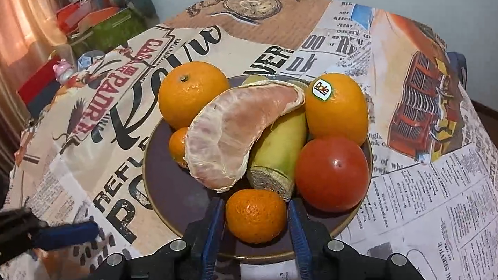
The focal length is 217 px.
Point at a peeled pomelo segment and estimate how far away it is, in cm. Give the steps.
Pixel: (233, 134)
Edges: (213, 100), (258, 138)
Size in pixels = √((258 − 213)² + (138 − 100)²) = 59 px
Physical size ≈ 4.0 cm
Depth = focal length × physical size ÷ size in pixels = 217 × 4.0 ÷ 59 = 14.7 cm
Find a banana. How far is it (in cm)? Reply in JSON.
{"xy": [282, 148], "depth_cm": 14.7}
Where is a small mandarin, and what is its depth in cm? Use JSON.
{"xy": [256, 215], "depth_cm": 11.2}
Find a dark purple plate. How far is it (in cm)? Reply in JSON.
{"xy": [177, 180], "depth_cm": 16.8}
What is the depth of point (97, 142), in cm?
21.5
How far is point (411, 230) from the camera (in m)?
0.13
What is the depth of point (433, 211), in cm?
13.2
